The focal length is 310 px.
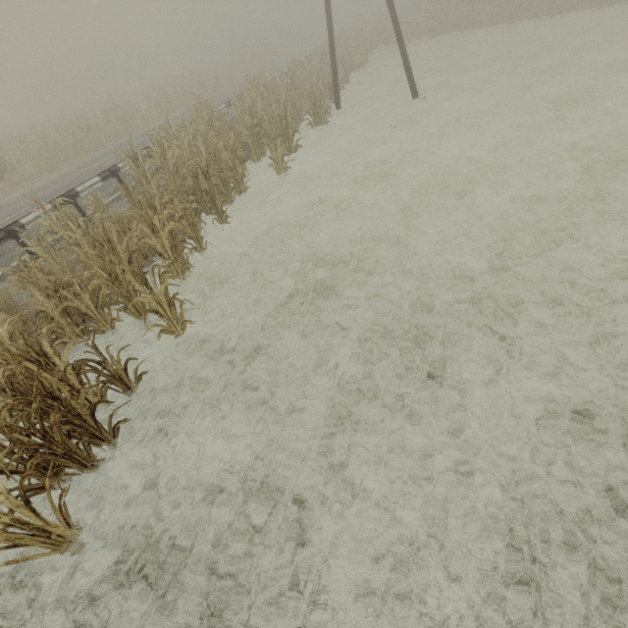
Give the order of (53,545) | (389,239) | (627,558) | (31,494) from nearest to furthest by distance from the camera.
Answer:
(627,558), (53,545), (31,494), (389,239)

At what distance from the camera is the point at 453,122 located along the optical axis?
12.3 metres

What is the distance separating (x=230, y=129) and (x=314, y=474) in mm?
11870

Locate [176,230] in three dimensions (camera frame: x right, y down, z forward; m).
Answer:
(-2.91, -1.77, 6.62)

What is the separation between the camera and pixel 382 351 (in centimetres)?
484

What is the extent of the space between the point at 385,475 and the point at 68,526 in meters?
3.52

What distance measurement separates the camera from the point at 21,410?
363 centimetres

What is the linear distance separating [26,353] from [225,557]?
3.29m

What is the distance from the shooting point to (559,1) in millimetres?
26219

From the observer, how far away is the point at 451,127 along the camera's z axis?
11930 mm

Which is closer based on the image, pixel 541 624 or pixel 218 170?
pixel 541 624

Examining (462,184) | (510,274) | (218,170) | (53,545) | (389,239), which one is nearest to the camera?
(53,545)

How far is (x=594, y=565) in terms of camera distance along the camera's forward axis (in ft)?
9.02

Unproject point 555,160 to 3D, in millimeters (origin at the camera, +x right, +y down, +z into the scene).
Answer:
(6481, -4115, 8414)

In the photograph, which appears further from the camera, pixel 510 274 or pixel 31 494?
pixel 510 274

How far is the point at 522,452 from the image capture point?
349 centimetres

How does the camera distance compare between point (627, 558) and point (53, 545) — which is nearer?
point (627, 558)

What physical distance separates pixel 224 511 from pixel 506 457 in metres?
3.23

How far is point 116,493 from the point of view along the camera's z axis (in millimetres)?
3947

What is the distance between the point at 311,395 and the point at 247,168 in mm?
10508

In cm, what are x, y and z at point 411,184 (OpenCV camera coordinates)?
(278, -367, 894)

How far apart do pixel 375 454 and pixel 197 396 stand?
9.06ft
